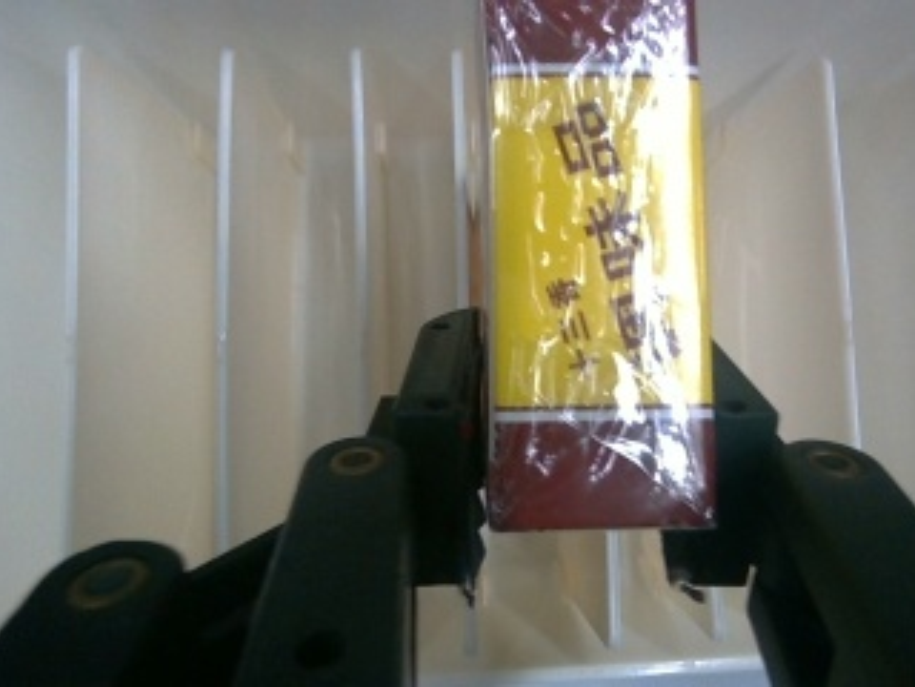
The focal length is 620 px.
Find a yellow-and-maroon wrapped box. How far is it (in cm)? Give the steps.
Position in the image: (599, 270)
Endpoints: (491, 266), (706, 265)
Size in the image = sqrt((706 - 491)^2 + (266 - 265)^2) = 215 px
Actual size: about 2.5 cm
Depth = focal length * actual size / size in the image = 620 * 2.5 / 215 = 7.2 cm
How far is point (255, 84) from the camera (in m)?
0.149
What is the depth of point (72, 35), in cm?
12.7
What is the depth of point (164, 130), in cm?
16.4
